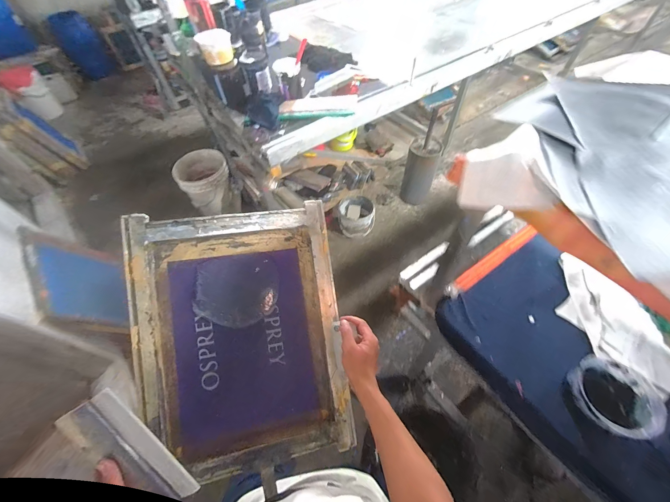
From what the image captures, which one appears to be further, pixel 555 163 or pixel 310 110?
pixel 310 110

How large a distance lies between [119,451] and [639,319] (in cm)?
106.0

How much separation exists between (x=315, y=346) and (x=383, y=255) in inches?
52.74

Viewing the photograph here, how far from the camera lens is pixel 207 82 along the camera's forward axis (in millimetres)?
1445

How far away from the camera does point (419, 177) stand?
1991 mm

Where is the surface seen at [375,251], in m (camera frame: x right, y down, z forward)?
(0.267, 0.006, 1.894)

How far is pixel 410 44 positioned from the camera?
1923 mm

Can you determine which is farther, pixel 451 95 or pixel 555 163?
pixel 451 95

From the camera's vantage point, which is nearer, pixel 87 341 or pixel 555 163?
pixel 555 163

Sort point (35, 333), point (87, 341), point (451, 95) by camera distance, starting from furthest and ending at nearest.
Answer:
point (451, 95) → point (87, 341) → point (35, 333)

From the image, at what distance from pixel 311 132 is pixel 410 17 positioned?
1.713 m

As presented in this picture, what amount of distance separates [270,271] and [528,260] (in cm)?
68.1

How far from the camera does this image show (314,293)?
2.013 feet

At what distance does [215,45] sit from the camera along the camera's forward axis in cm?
117.6

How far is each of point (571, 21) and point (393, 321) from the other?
202.3 centimetres

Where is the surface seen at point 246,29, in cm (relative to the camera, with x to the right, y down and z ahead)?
(-41.3, -103.7, 134.5)

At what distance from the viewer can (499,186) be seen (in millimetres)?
365

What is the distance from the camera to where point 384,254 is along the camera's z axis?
1874 mm

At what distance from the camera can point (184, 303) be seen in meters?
0.554

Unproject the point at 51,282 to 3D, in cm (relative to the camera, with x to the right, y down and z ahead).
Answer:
(-126.4, 14.2, 128.1)

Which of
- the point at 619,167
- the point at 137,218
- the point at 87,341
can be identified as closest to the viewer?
the point at 619,167

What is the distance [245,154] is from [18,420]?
142.5 centimetres

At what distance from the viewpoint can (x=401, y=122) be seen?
260.0 cm
